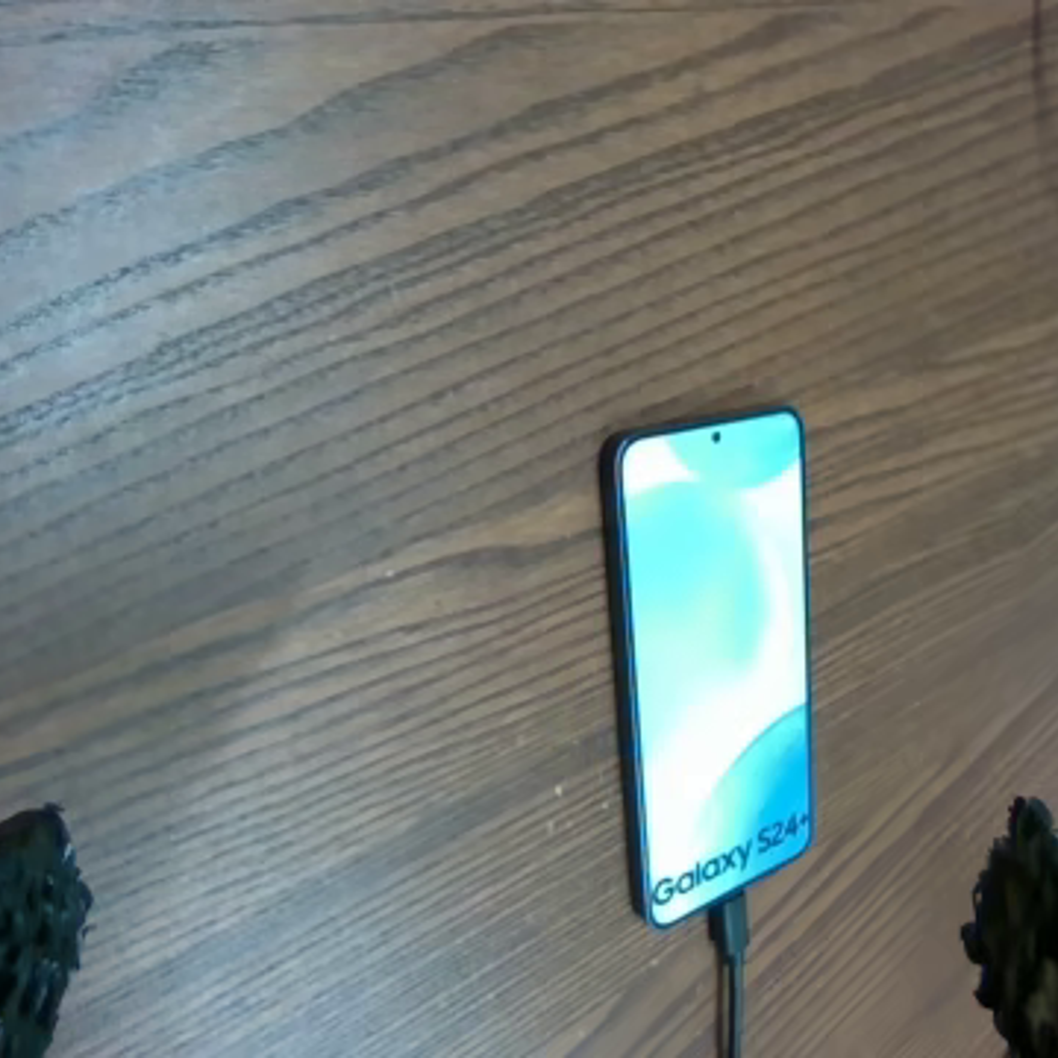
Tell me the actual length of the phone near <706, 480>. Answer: about 15.5 cm
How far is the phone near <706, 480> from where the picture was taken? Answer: about 28.3 cm
